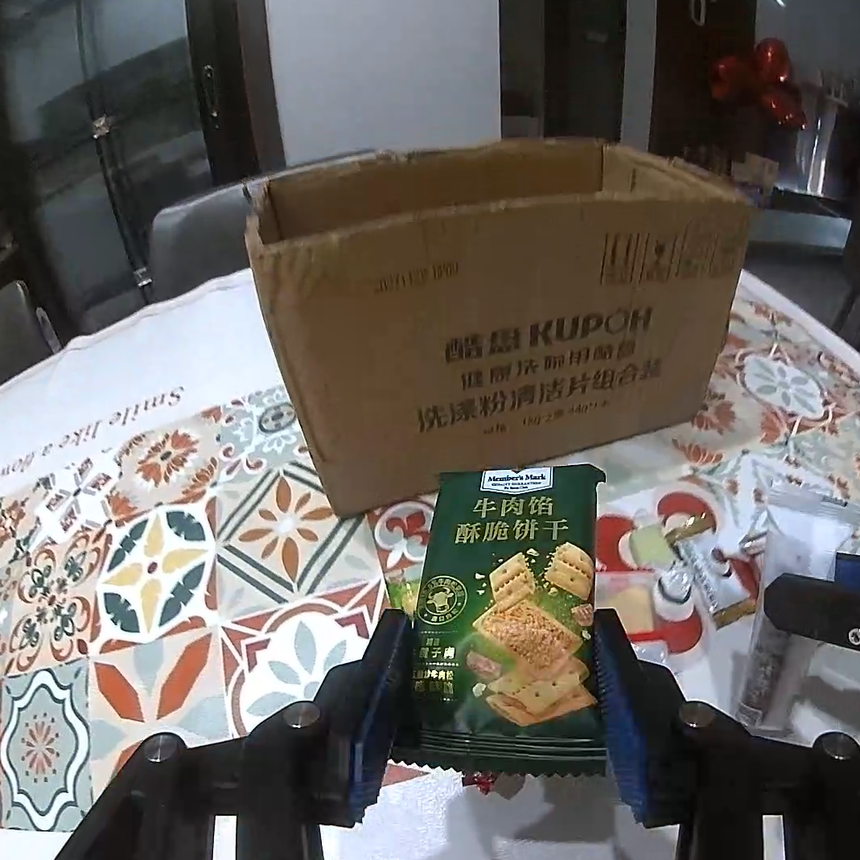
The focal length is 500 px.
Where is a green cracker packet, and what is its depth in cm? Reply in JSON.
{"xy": [501, 674], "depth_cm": 10.8}
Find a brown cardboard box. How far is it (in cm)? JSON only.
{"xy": [528, 300], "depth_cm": 19.2}
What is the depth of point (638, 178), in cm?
26.5
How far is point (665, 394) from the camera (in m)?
0.272
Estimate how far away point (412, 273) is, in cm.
16.6
